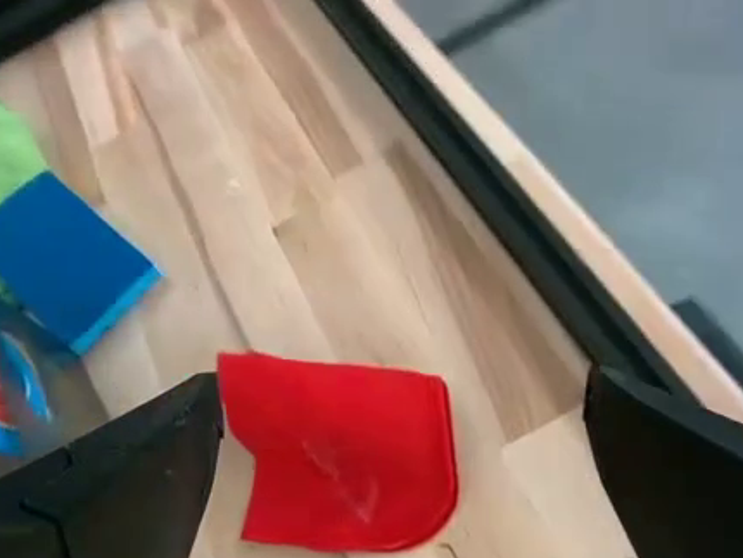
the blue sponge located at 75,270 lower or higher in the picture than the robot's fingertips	Higher
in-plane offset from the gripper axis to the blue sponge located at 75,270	Left 17.4 cm; down 3.6 cm
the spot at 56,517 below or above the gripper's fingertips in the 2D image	Below
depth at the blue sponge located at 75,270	31.7 cm
